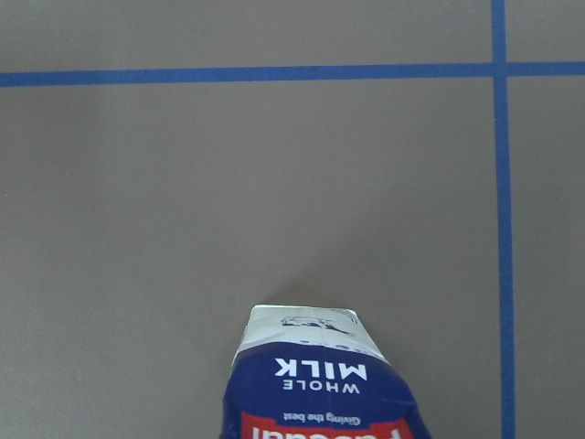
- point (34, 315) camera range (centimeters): 30
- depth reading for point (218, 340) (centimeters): 30
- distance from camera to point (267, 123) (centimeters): 31
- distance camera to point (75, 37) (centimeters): 30
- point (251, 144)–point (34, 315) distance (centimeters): 20
